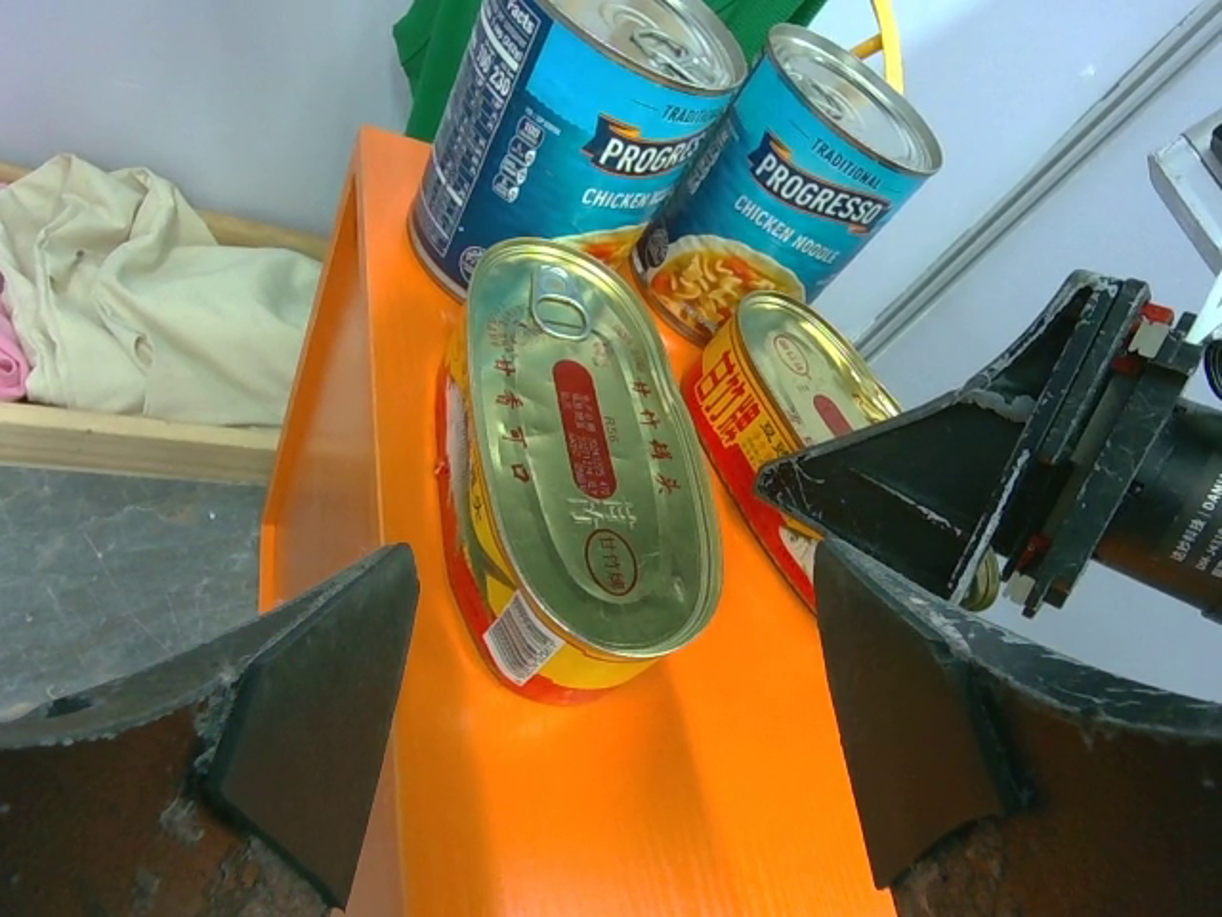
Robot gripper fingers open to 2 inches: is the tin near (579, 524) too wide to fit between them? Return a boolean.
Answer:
True
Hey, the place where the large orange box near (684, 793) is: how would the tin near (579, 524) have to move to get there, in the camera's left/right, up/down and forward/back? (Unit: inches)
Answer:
1.1 inches to the right, 3.1 inches down, 0.6 inches forward
